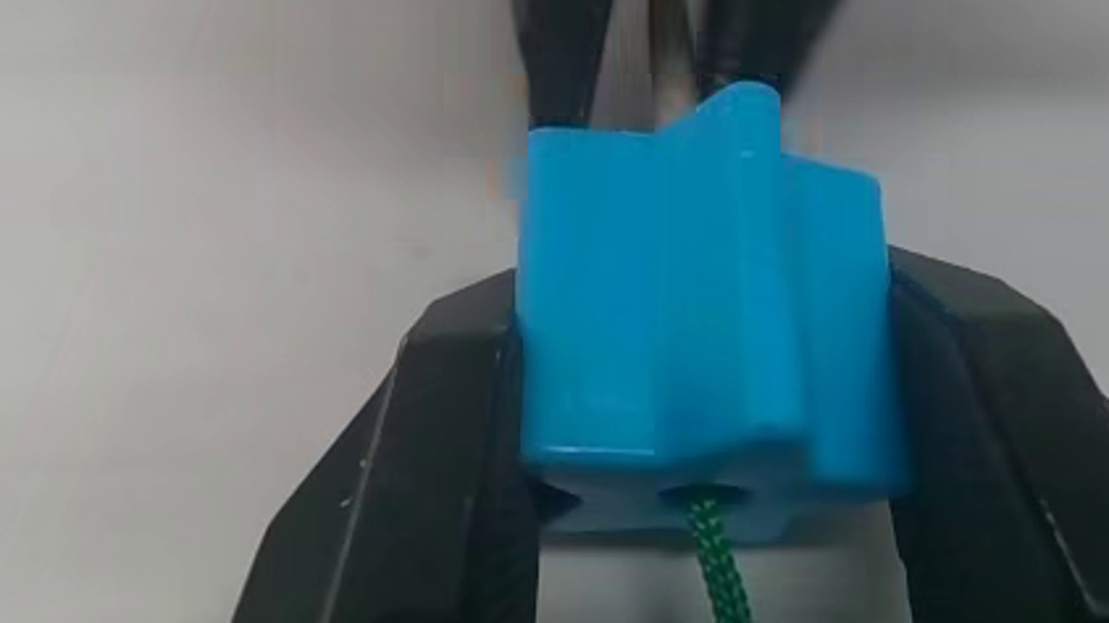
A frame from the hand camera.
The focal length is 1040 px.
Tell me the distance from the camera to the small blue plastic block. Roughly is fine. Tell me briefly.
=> Estimated at 8 centimetres.
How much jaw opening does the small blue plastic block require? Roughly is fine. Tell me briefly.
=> It's about 3 centimetres across.
